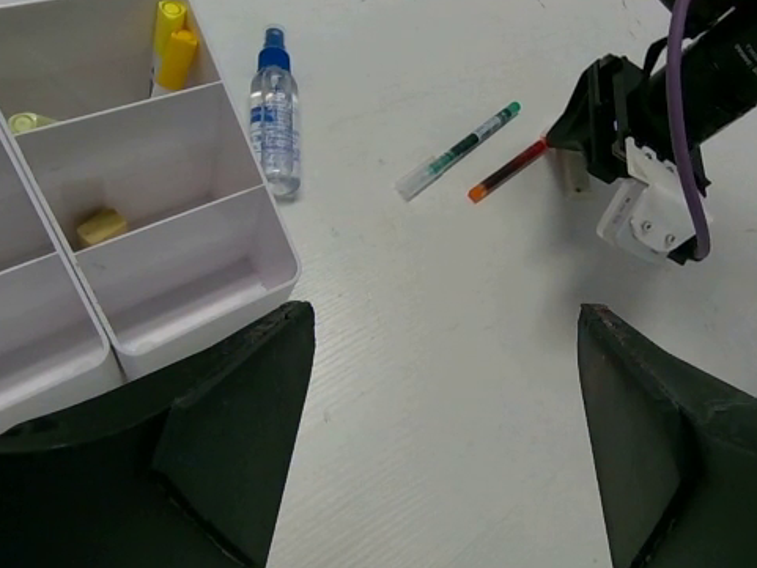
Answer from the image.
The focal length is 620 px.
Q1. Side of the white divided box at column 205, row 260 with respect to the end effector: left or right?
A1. left

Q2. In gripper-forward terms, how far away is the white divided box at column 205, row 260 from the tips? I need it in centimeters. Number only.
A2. 13.4

